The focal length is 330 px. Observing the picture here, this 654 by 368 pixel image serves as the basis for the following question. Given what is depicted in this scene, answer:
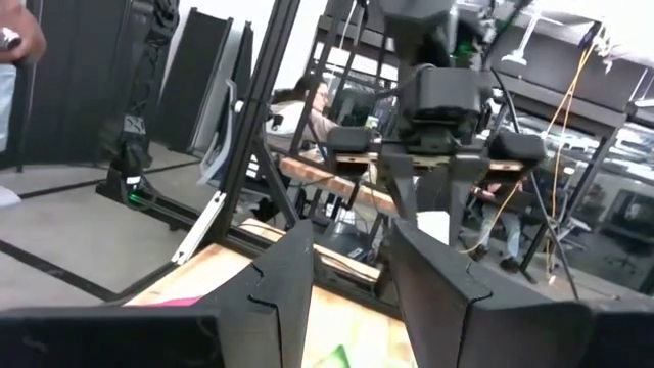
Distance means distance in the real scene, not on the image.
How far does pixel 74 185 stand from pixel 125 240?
87.0cm

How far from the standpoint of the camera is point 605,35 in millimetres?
3748

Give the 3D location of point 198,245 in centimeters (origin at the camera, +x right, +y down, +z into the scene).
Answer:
(-24.3, 12.2, 63.5)

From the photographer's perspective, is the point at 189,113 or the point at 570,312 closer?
the point at 570,312

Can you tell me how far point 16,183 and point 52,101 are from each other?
0.63 metres

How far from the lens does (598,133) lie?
13.347 ft

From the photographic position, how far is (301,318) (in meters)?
0.08

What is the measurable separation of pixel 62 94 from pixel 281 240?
10.276ft

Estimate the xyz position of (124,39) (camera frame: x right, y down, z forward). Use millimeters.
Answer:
(-1661, -1176, 2710)

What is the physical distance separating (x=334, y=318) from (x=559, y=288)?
4544 millimetres

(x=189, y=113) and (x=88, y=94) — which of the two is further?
(x=189, y=113)

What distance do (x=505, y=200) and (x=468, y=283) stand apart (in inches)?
179.91

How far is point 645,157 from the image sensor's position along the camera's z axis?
4.04m

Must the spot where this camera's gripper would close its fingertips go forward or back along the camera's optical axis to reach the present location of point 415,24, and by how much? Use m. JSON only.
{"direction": "forward", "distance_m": 0.144}

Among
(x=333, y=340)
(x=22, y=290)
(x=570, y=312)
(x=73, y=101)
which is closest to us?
(x=570, y=312)

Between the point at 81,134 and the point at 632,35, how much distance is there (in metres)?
5.64

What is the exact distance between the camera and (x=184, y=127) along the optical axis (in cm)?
382.4

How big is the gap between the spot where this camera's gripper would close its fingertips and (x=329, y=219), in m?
3.00

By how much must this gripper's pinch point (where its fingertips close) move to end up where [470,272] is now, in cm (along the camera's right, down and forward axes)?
(2.0, 0.1, -3.9)

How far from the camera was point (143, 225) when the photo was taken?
2.29m

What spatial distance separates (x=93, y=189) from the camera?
2535mm

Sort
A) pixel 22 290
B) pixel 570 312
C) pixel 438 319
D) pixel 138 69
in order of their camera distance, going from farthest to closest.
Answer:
pixel 22 290, pixel 138 69, pixel 438 319, pixel 570 312

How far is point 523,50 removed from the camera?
4.01 meters

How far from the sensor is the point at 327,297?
0.62 metres

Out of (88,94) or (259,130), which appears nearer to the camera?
(259,130)

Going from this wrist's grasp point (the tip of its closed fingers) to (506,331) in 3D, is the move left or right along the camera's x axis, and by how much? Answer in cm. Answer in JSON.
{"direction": "right", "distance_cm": 1.8}

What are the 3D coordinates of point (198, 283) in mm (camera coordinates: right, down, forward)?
(-204, 163, 532)
